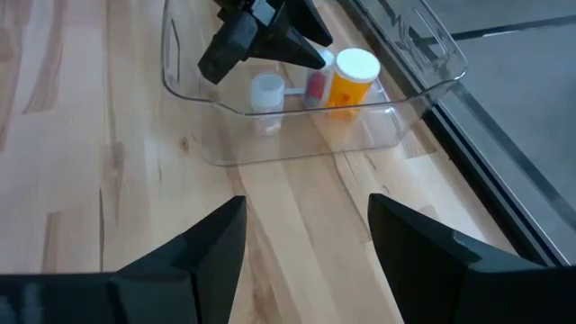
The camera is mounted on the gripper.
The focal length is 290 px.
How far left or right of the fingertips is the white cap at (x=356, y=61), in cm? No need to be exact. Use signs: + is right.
6
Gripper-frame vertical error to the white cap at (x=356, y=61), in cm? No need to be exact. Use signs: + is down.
-4
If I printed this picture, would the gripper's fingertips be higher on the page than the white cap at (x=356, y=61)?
Nope
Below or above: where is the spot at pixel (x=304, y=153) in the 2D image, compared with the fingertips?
Above
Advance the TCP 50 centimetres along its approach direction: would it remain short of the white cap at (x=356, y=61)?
Nope
